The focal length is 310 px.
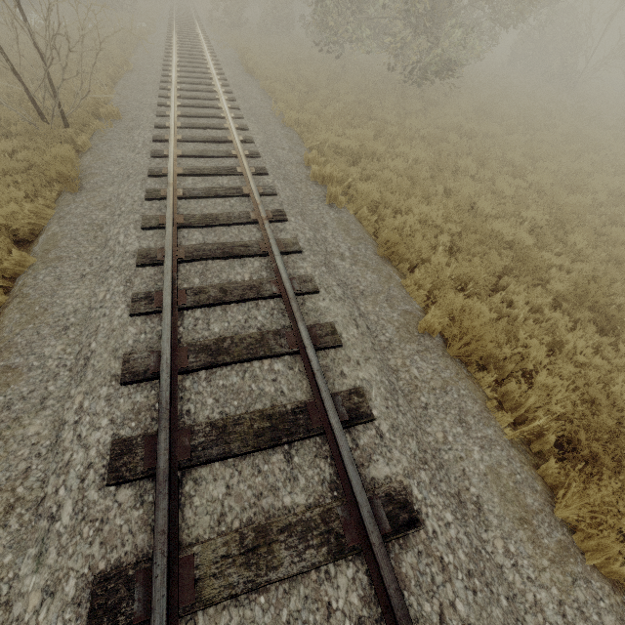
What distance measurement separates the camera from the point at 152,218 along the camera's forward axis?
5.36 meters

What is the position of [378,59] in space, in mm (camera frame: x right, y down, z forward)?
(4796, -18436, 22734)

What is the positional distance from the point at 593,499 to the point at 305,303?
3.57 meters

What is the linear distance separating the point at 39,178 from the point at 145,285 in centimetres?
510

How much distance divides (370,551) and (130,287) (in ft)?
13.4

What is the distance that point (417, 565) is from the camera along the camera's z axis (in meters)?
2.50

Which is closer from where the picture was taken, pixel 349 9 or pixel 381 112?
pixel 381 112

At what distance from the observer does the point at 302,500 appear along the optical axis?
2730 millimetres

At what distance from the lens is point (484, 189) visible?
8.69 meters

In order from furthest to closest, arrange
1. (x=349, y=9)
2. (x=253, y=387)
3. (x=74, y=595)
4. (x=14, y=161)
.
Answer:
(x=349, y=9)
(x=14, y=161)
(x=253, y=387)
(x=74, y=595)

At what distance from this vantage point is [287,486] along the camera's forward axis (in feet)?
9.17

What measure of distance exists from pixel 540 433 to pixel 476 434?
120 cm

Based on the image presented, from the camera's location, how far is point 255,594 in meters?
2.29

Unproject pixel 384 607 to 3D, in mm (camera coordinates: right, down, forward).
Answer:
(517, 2127, 2250)

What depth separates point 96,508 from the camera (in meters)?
2.54

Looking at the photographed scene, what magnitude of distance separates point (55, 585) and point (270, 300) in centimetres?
327

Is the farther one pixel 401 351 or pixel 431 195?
pixel 431 195

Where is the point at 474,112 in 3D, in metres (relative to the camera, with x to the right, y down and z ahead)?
(7.72, -9.54, 14.92)

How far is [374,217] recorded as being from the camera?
695 cm

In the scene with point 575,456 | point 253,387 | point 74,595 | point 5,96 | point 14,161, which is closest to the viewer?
point 74,595

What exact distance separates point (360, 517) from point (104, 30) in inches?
1085

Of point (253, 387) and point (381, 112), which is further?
point (381, 112)

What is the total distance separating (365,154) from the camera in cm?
942
